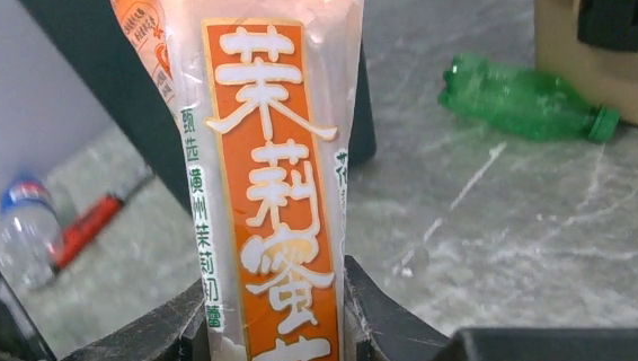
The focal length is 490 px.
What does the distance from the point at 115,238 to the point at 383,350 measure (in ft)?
1.718

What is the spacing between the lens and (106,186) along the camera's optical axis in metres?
0.616

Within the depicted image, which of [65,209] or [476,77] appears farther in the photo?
[65,209]

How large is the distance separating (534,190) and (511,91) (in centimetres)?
9.8

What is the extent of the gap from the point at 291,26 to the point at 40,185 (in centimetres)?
58.3

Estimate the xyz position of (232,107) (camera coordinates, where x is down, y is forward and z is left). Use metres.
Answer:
(-0.014, 0.093, 0.016)

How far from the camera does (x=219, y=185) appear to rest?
9.2 centimetres

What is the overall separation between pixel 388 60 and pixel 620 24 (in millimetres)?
312

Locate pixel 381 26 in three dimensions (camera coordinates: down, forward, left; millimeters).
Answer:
(-222, 721, -90)

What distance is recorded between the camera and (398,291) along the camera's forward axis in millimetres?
398

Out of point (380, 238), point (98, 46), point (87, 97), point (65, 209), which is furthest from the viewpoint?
point (87, 97)

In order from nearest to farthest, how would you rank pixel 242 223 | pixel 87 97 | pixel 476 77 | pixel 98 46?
1. pixel 242 223
2. pixel 98 46
3. pixel 476 77
4. pixel 87 97

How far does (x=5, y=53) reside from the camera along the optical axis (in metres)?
0.613

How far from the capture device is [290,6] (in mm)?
99

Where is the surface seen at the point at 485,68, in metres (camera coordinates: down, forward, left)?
(-0.108, 0.482, -0.161)

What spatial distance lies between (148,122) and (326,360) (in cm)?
35.4

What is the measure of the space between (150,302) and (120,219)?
0.470 ft

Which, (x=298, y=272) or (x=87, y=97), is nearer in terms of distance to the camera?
(x=298, y=272)

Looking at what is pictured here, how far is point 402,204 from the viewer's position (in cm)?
46.5

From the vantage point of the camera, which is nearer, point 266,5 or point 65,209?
point 266,5

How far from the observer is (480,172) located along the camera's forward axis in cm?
46.9

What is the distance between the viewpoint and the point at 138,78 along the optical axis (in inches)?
14.97

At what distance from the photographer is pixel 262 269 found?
9.4cm
